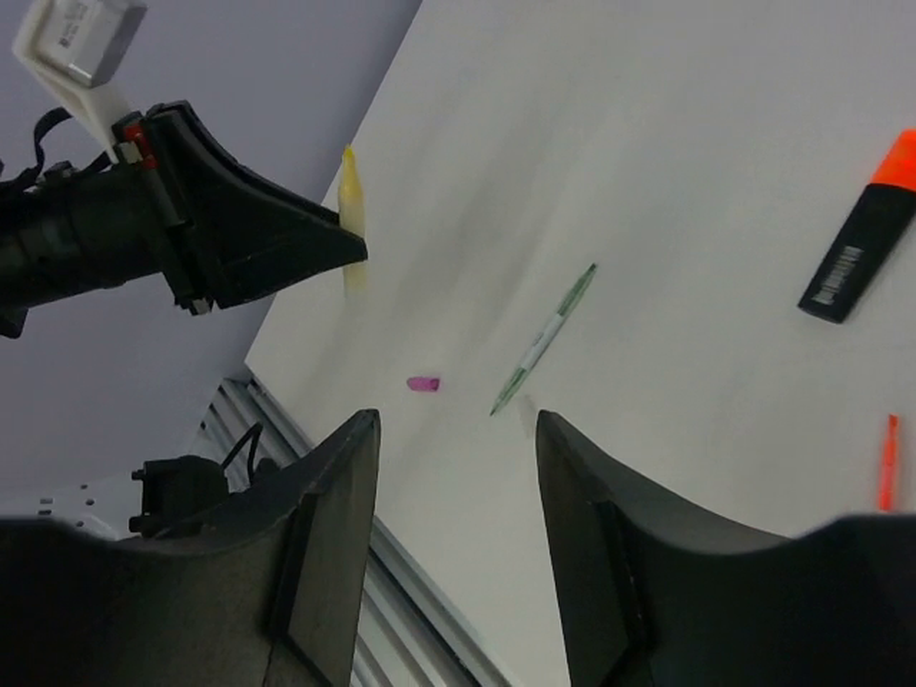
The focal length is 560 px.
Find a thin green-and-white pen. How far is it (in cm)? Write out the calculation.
Pixel: (577, 292)
Edge pixels: (491, 415), (596, 263)
Size in pixels = sqrt((596 - 491)^2 + (415 - 263)^2) = 185 px
Actual size ≈ 14.0 cm
Depth = focal length * actual size / size in pixels = 560 * 14.0 / 185 = 42.4 cm
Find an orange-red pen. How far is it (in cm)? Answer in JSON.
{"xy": [889, 461], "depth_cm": 25.9}
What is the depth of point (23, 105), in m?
0.574
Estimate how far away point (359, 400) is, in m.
0.562
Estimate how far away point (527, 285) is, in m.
0.455
